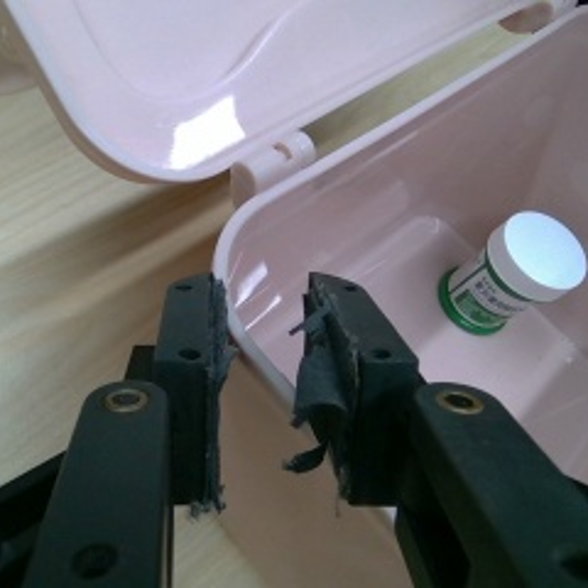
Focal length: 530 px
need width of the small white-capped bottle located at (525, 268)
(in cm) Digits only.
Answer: 3.2
